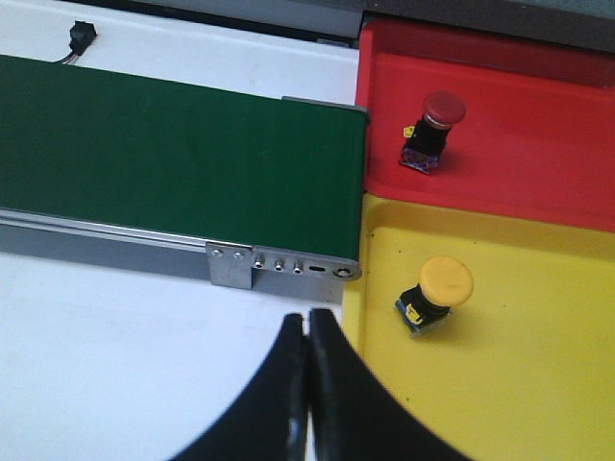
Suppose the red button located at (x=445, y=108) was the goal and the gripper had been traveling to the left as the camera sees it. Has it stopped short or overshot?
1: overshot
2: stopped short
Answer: 1
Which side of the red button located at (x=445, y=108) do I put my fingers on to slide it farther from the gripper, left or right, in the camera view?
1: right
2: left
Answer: 2
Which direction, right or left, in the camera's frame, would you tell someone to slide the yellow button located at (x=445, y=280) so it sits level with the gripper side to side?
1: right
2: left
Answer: 2
